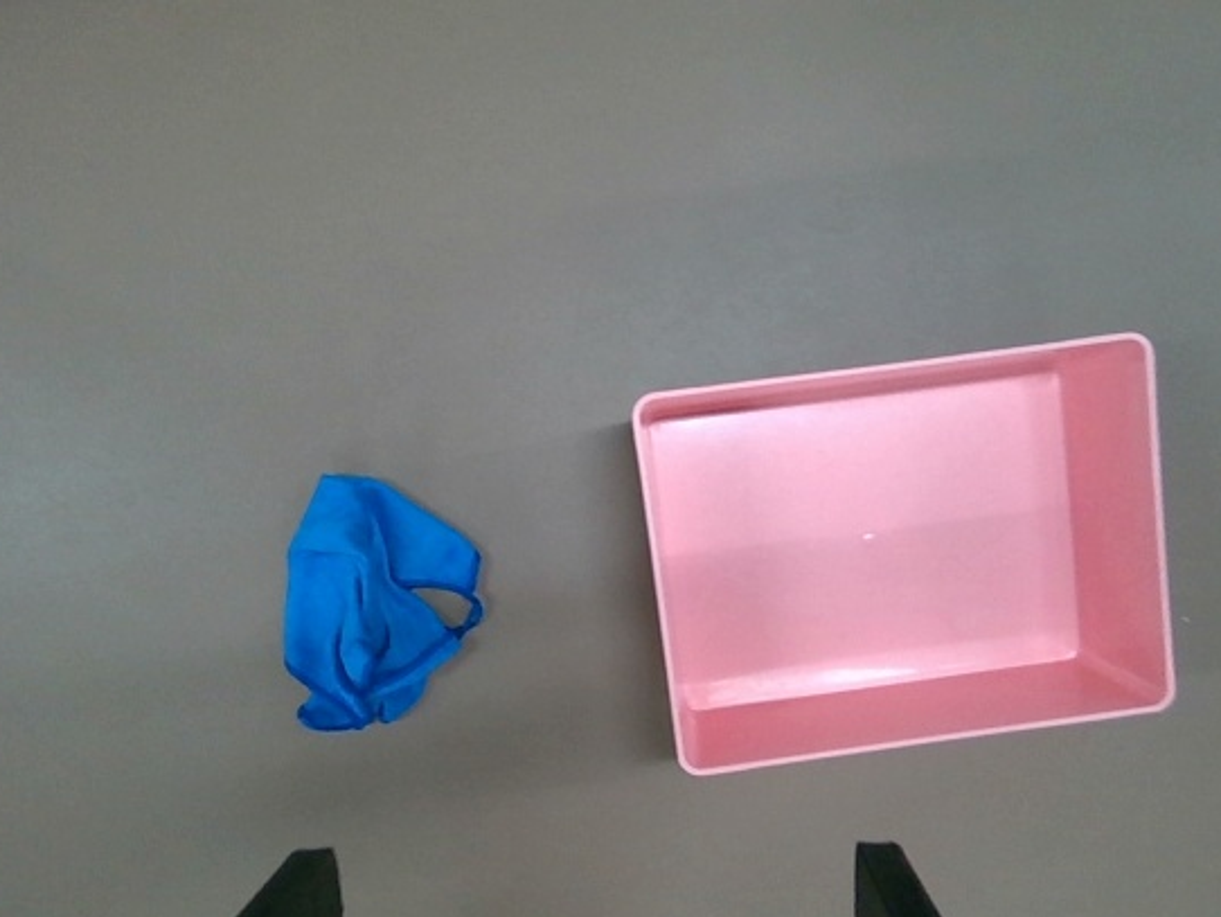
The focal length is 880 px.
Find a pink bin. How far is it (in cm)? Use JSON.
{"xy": [908, 553], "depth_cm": 63.1}
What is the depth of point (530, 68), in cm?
59.1
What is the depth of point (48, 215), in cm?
59.4
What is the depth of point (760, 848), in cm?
65.6
